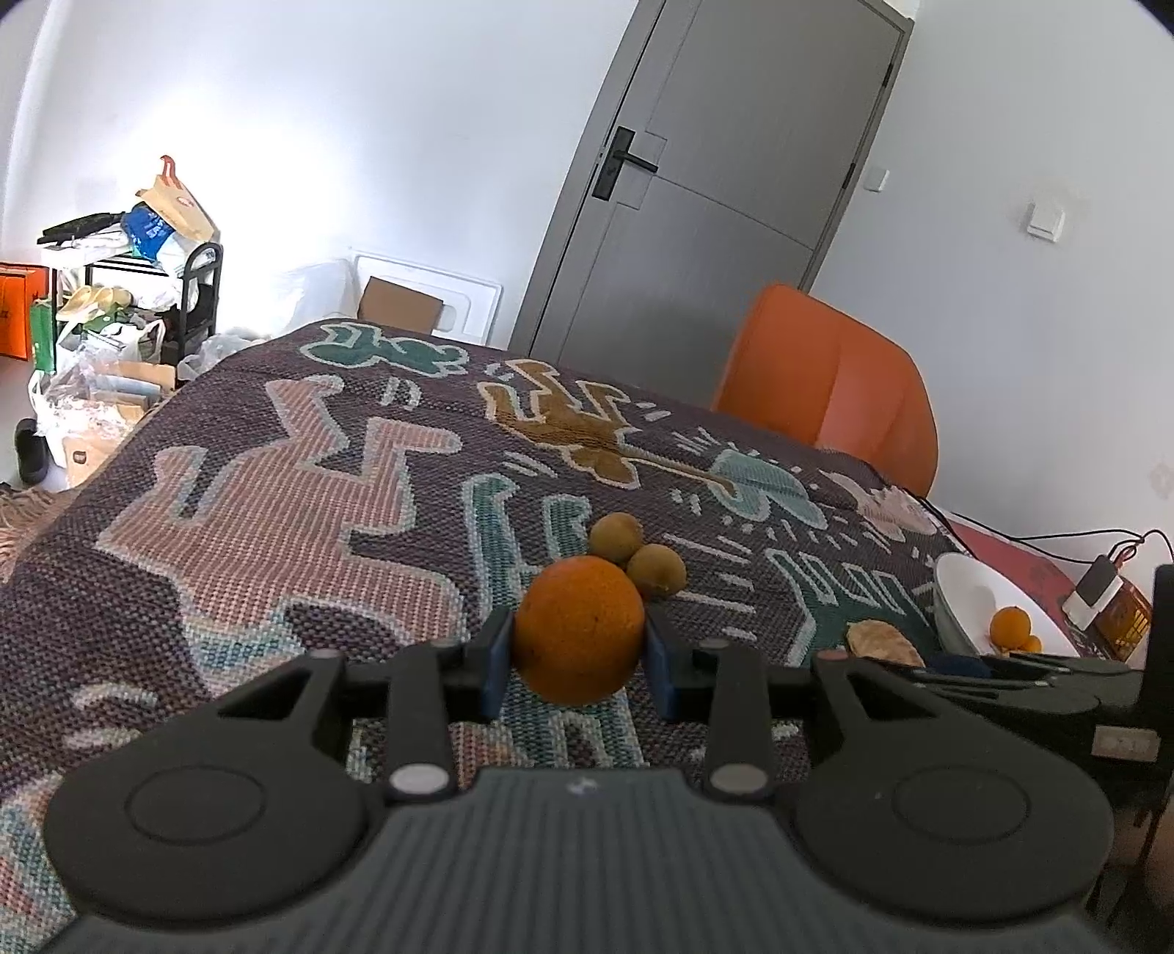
Question: Would a 0.5 in gap between the fingers be wide enough for the orange at (580, 614)?
Answer: no

Question: When the white plate at (972, 591) is moved to the patterned cloth at (356, 488), does it go right or left in the photo?
Answer: left

Question: Compared with the orange at (580, 614), which side is the white plate at (972, 591) on in the image, left or right?
Answer: right

Question: The patterned cloth at (356, 488) is where the orange at (580, 614) needs to go. Does it have to move closer to the camera or farther from the camera?
Answer: farther

